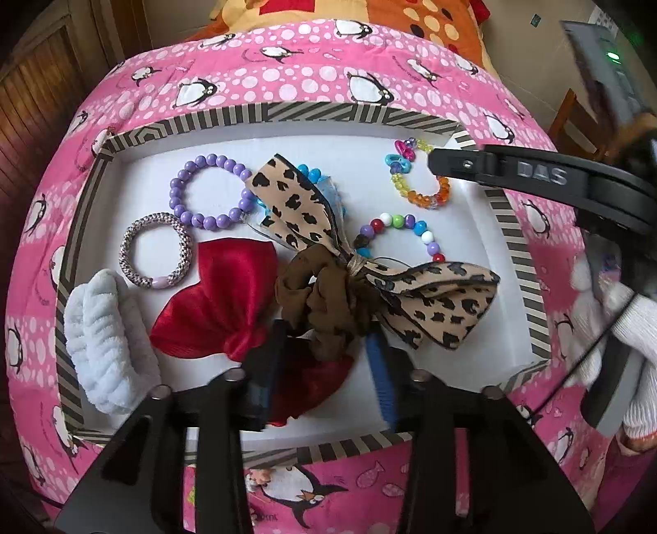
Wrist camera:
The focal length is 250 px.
- Camera-wise, the surface at x=284, y=262 or the red bow near x=222, y=296, which is closer? Answer "not visible" if you can't see it.
= red bow near x=222, y=296
- What is the true 3D distance from the leopard-print bow near x=446, y=301 to the surface at x=139, y=292? In centimetres, please. Digits only. Answer "not visible" if you can't see it.
= 18.2
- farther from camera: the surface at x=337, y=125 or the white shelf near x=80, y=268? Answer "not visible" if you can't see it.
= not visible
